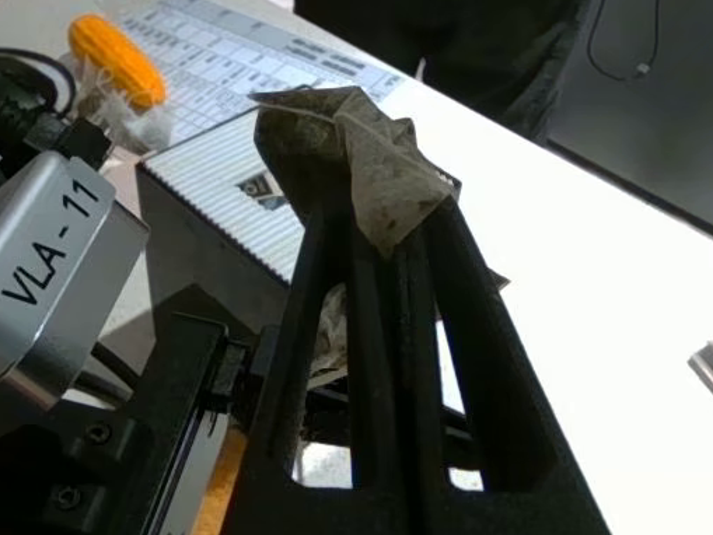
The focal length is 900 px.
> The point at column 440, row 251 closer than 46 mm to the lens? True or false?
False
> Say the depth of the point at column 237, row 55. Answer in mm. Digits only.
869
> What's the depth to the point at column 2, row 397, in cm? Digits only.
16.1
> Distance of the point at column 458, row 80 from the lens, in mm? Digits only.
1098
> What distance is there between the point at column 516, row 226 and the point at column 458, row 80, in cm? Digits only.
42.7
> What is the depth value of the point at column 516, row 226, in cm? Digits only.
71.8
